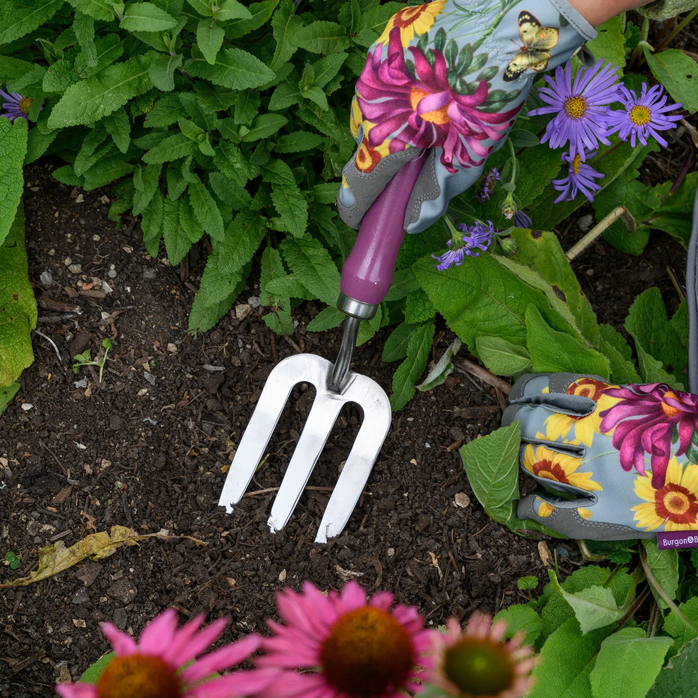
- How far does the fork tine at (x=356, y=455) lie from the point of view of this shot? Roughly is fine.
- about 594 mm
- What's the depth to the garden hand fork at (x=333, y=379)? Roughly is fine.
- about 594 mm
- Please determine how far apart the garden hand fork at (x=333, y=379) and the purple wooden handle at (x=379, y=239) are. Roughly is fine.
- about 113 mm
- What's the overall length of the fork's middle tine at (x=304, y=456)? Roughly is fine.
- about 86 mm
- What would you say the width of the fork tine at (x=356, y=455) is? Roughly is fine.
- about 15 mm
- how long the fork tine at (x=356, y=455) is? Roughly is fine.
- about 94 mm
- Between the fork's middle tine at (x=304, y=456) and the metal shaft of fork at (x=344, y=353), what's the distance? Roughly is fine.
- about 66 mm
